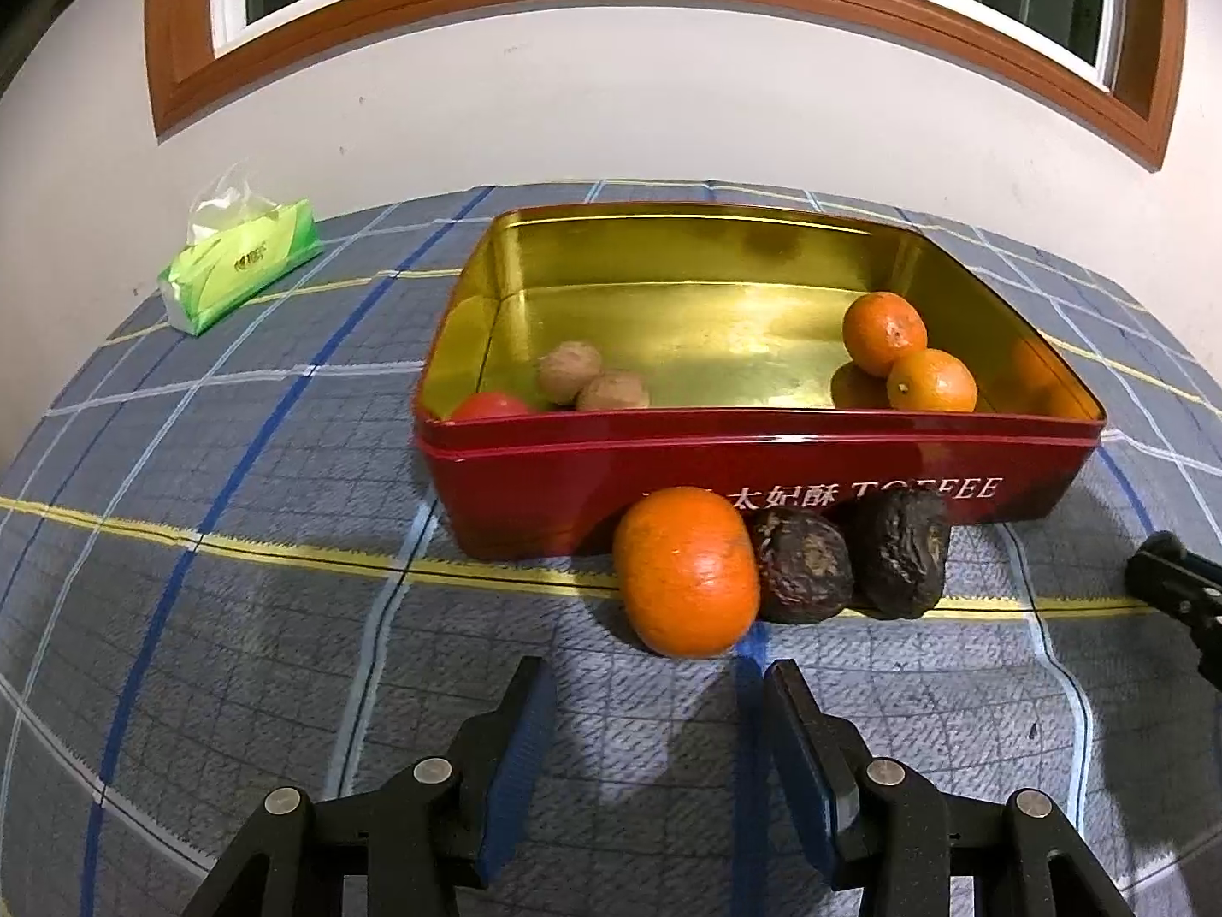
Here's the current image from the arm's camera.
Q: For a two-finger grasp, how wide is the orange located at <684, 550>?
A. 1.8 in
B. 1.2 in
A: B. 1.2 in
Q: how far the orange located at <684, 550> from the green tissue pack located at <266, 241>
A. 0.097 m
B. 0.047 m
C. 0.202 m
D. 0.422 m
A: D. 0.422 m
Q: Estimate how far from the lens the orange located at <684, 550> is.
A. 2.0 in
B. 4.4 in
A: B. 4.4 in
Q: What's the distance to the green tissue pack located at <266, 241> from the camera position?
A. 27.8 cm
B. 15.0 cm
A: A. 27.8 cm
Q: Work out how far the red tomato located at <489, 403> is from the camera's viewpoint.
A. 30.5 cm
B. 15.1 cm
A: B. 15.1 cm
